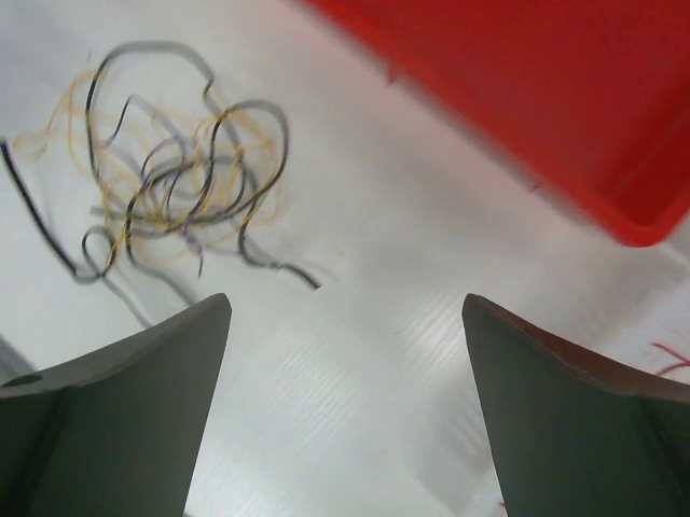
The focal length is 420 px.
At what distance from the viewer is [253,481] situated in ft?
1.24

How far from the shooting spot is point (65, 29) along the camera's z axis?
1.271ft

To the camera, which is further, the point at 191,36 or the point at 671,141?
the point at 191,36

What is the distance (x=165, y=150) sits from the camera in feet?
1.25

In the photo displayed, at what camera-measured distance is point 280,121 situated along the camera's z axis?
372mm

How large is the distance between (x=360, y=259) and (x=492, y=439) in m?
0.25

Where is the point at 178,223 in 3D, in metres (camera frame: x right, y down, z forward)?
(-0.155, -0.029, 0.381)

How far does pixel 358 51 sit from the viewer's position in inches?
14.34

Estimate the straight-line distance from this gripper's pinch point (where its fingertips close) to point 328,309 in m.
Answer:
0.22

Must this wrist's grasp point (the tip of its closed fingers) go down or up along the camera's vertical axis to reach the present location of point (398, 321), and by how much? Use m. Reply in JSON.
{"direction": "down", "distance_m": 0.040}

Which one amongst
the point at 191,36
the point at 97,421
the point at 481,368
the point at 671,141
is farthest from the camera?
the point at 191,36

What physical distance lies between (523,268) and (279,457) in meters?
0.27

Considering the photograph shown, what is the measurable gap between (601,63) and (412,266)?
0.746 ft

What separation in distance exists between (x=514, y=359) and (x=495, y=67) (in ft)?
1.04

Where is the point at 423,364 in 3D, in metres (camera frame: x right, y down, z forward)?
(0.065, 0.095, 0.360)

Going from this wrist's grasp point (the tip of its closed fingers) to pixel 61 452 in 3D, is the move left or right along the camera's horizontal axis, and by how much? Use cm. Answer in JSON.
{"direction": "left", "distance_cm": 4.3}

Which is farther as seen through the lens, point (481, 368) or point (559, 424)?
point (481, 368)

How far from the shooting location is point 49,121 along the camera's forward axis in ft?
1.28

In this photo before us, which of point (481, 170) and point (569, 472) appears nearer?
point (569, 472)

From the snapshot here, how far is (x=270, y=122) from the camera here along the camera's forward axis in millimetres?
372

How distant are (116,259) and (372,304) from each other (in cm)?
24.1

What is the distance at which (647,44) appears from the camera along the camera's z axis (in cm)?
34.1

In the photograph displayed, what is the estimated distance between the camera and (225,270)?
1.238 feet

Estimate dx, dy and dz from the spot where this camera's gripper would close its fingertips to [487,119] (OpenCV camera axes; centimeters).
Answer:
(9.4, -10.8, 12.8)

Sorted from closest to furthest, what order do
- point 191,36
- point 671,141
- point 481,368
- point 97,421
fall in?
point 97,421, point 481,368, point 671,141, point 191,36

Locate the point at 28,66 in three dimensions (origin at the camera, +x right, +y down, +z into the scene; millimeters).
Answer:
(-301, -176, 391)

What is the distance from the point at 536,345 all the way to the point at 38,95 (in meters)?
0.48
